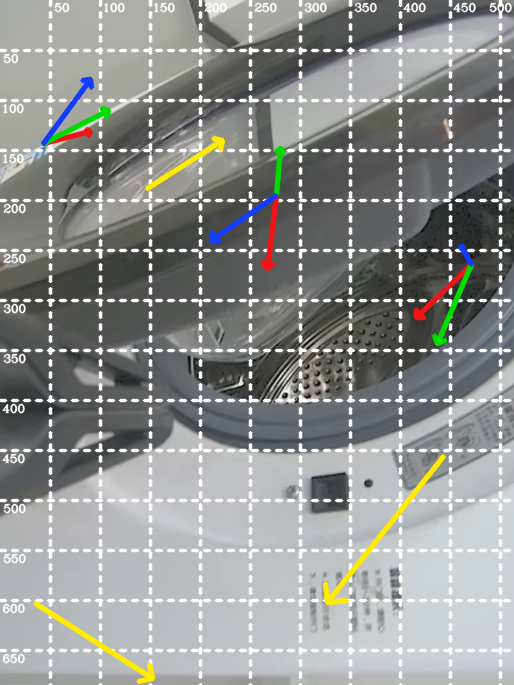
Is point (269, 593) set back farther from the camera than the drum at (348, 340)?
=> no
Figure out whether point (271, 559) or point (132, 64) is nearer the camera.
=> point (271, 559)
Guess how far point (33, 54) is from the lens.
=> 89.8 cm
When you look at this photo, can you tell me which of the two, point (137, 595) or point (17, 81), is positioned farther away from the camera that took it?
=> point (17, 81)
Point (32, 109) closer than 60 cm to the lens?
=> no
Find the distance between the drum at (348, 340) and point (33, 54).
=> 63.7 cm
